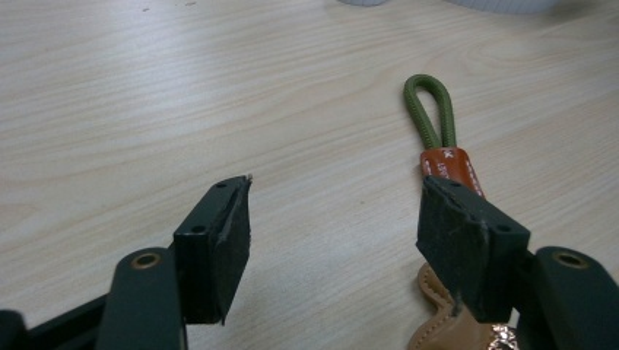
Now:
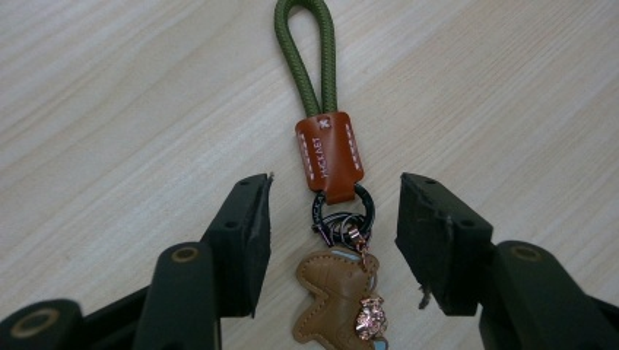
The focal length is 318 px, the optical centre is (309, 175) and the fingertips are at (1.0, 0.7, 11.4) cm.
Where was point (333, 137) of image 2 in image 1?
[457, 166]
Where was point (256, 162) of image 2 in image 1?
[377, 179]
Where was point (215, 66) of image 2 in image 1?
[353, 108]
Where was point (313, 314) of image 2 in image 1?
[434, 327]
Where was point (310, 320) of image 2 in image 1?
[431, 333]
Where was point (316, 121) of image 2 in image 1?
[440, 151]
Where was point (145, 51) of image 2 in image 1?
[302, 91]
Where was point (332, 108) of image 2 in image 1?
[451, 145]
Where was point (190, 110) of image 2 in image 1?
[328, 131]
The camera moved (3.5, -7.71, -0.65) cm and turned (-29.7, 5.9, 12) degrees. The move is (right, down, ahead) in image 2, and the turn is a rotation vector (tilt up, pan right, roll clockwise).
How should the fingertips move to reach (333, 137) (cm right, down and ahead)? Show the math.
In image 1: (457, 166)
Lens distortion: small
With the camera's turn undone = (457, 166) rotated by (29.7, -5.9, -12) degrees = (418, -47)
Parallax in y = -47 - 137 = -184 px
Pixels from centre = -47 - 175 = -222 px
Depth = (focal length * move down - pixels from centre * move ahead) / parallax = (318 * (-7.71) - (-222) * (-0.65)) / (-184) = (-2451.78 - 144.3) / (-184) = -2596.08 / (-184) = 14.1 cm
Right of the camera = (x - centre x) * depth / focal length = (333 - 309) * 14.1 / 318 = 1.1 cm
Down from the camera = (y - centre y) * depth / focal length = (137 - 175) * 14.1 / 318 = -1.7 cm
Offset = (right, down, depth) - fingertips = (1.1, -1.7, 14.1) - (1.0, 0.7, 11.4) = (0.1, -2.4, 2.7) cm
Between the fingers? no
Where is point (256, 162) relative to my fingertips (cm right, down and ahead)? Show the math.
In image 1: (377, 179)
Lens distortion: small
With the camera's turn undone = (377, 179) rotated by (29.7, -5.9, -12) degrees = (331, -12)
Parallax in y = -12 - 162 = -174 px
Pixels from centre = -12 - 175 = -187 px
Depth = (focal length * move down - pixels from centre * move ahead) / parallax = (318 * (-7.71) - (-187) * (-0.65)) / (-174) = (-2451.78 - 121.55) / (-174) = -2573.33 / (-174) = 14.8 cm
Right of the camera = (x - centre x) * depth / focal length = (256 - 309) * 14.8 / 318 = -2.5 cm
Down from the camera = (y - centre y) * depth / focal length = (162 - 175) * 14.8 / 318 = -0.6 cm
Offset = (right, down, depth) - fingertips = (-2.5, -0.6, 14.8) - (1.0, 0.7, 11.4) = (-3.5, -1.3, 3.4) cm
Between the fingers? no
